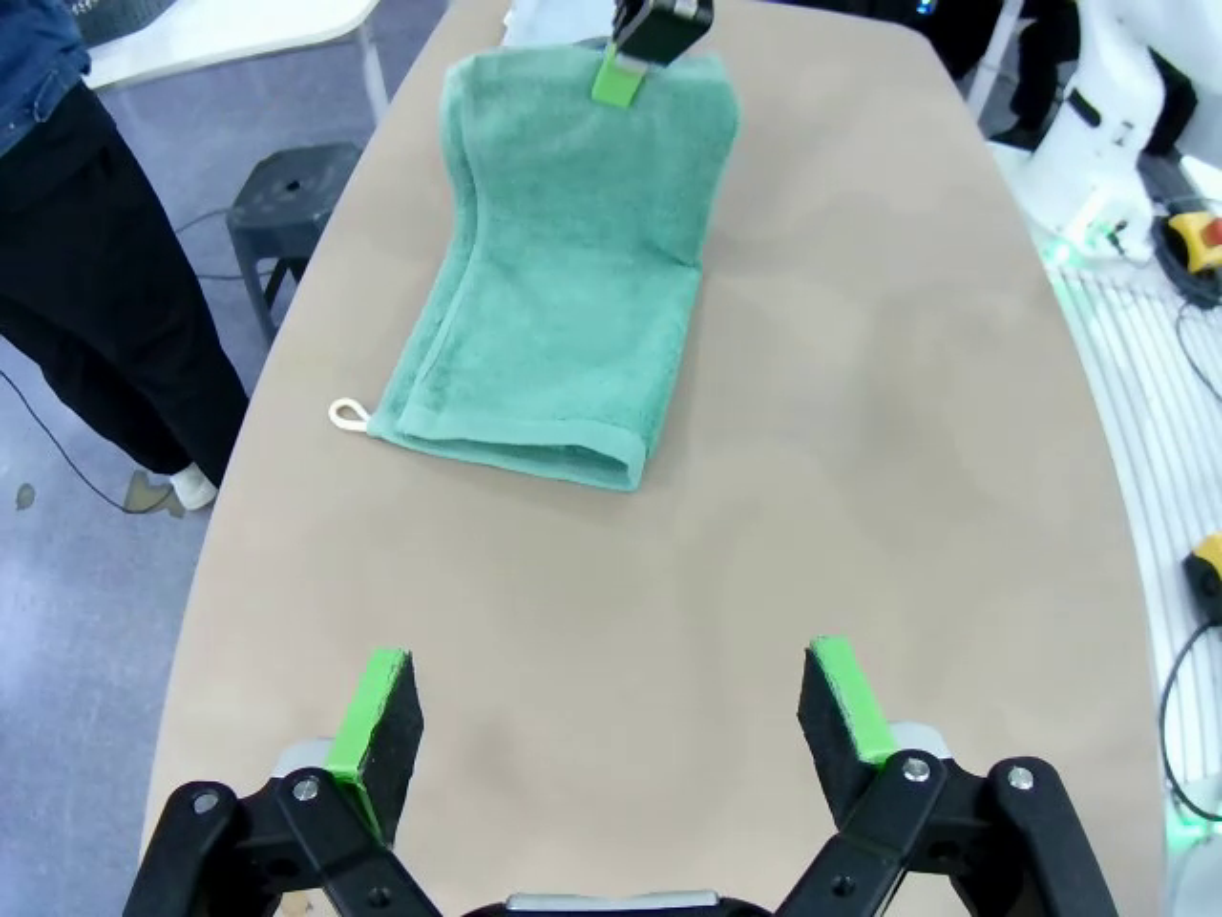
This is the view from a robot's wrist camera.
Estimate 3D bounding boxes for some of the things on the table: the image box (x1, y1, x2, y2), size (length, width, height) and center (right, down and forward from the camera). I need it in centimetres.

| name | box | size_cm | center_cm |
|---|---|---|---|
| green towel | [369, 46, 739, 491] | [19.4, 18.0, 15.7] | [-3.9, -11.6, 37.7] |

